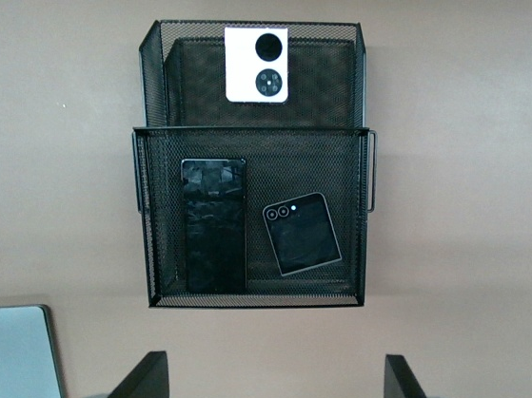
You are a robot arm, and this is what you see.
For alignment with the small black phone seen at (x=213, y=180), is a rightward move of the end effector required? no
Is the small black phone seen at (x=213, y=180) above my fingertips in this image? yes
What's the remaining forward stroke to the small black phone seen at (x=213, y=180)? 25.6 cm
